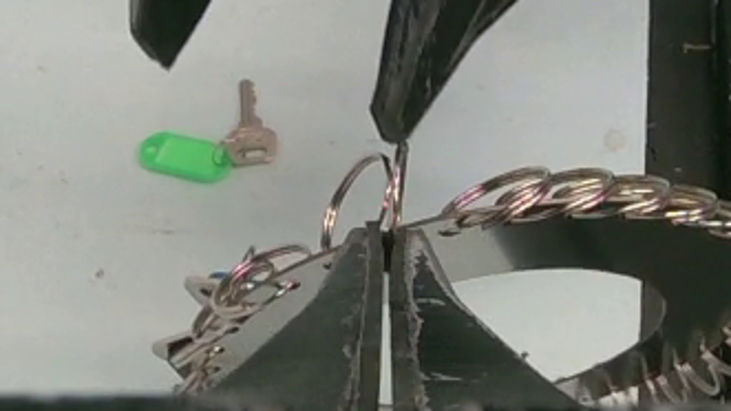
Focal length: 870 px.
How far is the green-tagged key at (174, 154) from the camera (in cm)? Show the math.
Real size ~ 4.8 cm
Opposite edges: (142, 147), (231, 167)
Size in pixels = sqrt((231 - 142)**2 + (167 - 147)**2) = 91 px
Depth = focal length * real size / size in pixels = 870 * 4.8 / 91 = 45.9 cm
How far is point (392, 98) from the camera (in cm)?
16.2
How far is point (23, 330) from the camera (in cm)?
38.7
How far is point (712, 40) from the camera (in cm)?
47.8
